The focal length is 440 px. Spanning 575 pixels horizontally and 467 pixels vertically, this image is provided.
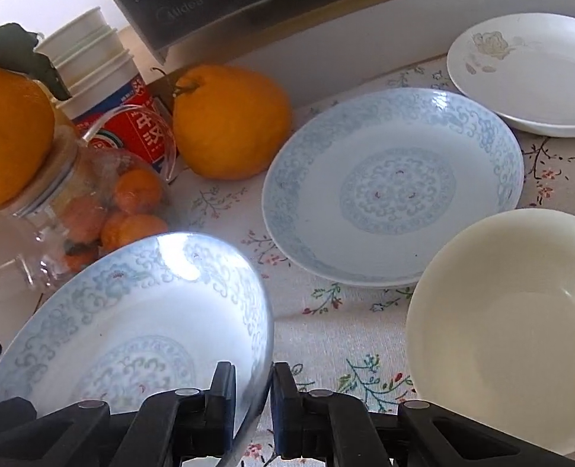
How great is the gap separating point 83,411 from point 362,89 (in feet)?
1.135

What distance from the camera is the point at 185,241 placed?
177mm

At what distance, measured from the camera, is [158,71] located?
15.46 inches

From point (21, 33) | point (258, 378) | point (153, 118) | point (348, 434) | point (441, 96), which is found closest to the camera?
point (348, 434)

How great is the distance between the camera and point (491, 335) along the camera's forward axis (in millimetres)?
191

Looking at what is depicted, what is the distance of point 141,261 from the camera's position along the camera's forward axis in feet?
0.614

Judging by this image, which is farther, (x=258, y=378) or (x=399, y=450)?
(x=258, y=378)

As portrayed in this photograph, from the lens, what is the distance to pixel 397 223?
0.264m

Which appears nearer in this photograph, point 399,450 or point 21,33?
point 399,450

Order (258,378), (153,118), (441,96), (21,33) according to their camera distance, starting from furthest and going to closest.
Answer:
(153,118)
(441,96)
(21,33)
(258,378)

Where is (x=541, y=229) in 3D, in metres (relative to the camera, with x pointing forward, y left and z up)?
(0.177, -0.115, 0.004)

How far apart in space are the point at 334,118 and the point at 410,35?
0.131 m

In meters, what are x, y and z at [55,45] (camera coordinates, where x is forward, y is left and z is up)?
(0.281, 0.172, 0.147)

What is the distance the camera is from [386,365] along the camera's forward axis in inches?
8.43

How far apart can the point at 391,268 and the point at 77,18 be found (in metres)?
0.292

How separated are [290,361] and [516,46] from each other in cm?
31.8

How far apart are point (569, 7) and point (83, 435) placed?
1.612 ft

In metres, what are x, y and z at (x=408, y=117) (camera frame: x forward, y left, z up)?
(0.308, -0.088, 0.085)

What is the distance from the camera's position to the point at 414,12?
346 millimetres

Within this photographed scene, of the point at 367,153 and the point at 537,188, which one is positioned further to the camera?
the point at 367,153

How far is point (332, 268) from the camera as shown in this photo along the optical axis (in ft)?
0.844

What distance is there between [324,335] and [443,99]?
182 mm

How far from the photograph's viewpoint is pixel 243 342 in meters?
0.149
